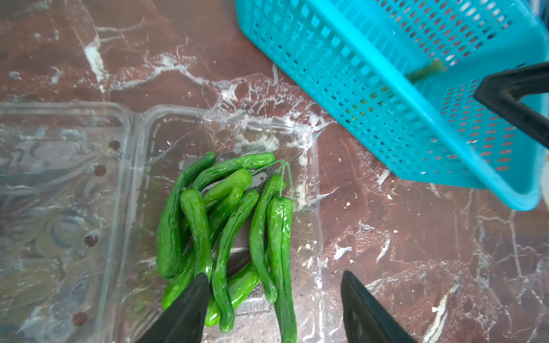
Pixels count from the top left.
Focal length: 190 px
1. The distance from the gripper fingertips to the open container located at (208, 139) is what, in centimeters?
14.4 cm
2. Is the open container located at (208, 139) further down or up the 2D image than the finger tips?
up
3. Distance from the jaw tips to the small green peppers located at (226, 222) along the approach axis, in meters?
0.066 m
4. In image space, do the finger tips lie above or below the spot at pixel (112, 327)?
above
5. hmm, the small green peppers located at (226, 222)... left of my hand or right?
left
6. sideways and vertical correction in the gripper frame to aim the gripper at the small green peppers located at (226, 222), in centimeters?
4.1 cm left, 2.4 cm down
